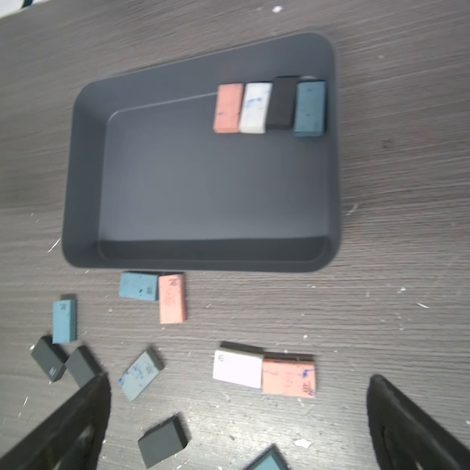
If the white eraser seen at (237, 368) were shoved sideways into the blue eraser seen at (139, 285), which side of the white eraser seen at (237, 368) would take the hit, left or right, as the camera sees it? left
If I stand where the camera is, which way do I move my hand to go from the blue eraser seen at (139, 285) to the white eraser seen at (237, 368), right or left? right
